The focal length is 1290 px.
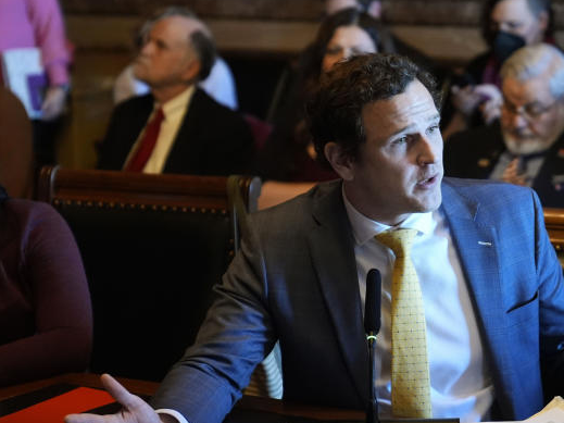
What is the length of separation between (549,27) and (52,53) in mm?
2124

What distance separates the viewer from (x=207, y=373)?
2018 millimetres

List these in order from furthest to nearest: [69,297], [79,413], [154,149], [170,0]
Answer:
[170,0], [154,149], [69,297], [79,413]

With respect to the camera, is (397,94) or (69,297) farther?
(69,297)

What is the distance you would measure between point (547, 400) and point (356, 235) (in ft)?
1.50

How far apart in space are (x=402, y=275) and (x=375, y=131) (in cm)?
24

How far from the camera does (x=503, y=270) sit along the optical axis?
214 cm

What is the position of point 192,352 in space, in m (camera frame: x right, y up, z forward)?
(-0.14, -0.23, 2.06)

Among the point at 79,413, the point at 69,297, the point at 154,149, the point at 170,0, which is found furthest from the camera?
the point at 170,0

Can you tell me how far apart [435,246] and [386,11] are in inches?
142

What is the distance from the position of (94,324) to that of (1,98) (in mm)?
1802

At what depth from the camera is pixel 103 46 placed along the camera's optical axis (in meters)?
6.35

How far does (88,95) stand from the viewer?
6.07 meters

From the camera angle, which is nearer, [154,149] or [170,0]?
[154,149]

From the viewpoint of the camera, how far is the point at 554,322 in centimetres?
216

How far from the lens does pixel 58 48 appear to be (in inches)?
219

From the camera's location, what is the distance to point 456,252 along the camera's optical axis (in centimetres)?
218

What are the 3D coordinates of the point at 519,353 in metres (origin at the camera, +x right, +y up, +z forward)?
(0.40, -0.24, 2.12)

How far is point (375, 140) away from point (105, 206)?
3.33ft

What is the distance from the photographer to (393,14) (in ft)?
18.5

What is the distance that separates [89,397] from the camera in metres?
2.17

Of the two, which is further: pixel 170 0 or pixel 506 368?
pixel 170 0

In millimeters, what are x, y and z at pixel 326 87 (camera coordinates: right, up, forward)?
(76, 211, 2197)
